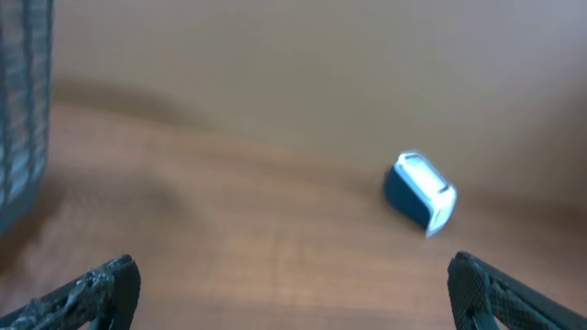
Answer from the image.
> How far must you still advance to be level with the white barcode scanner?
Roughly 13.7 inches ahead of the tips.
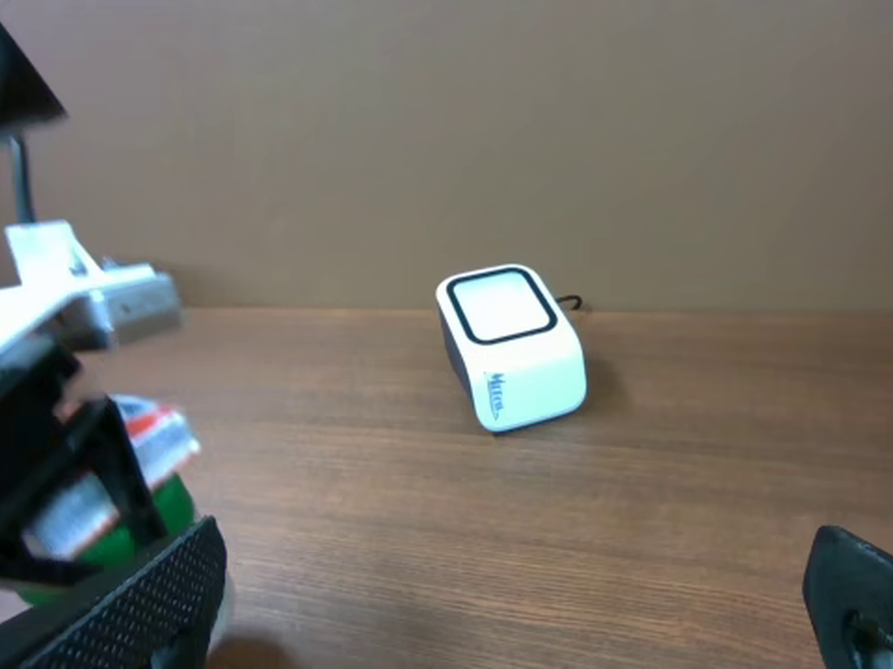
> How far must you still advance to be level with the white barcode scanner?
Roughly 12.8 inches ahead of the tips.
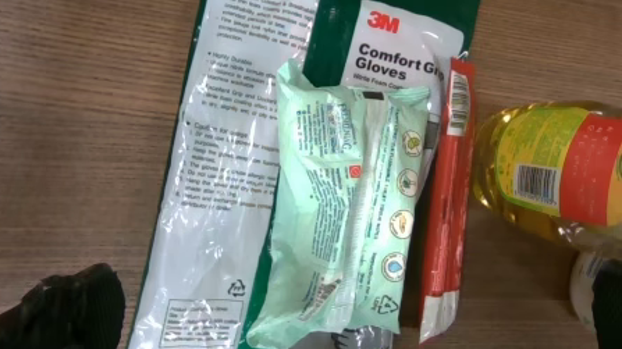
> How far must you still advance to be level with the pale green wipes pack near (352,128)?
Roughly 4.1 inches ahead of the tips.
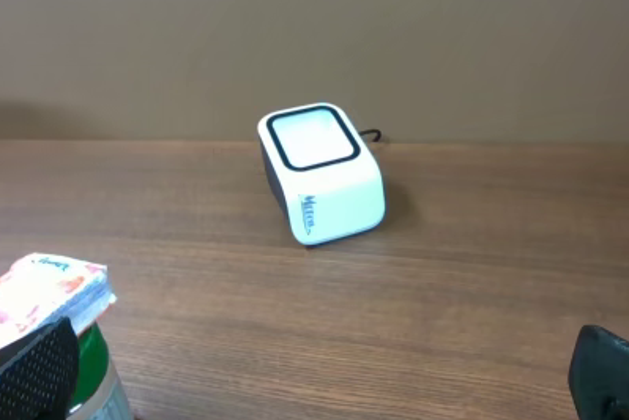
> How far must you still advance to be level with the white barcode scanner?
Roughly 12.8 inches ahead of the tips.
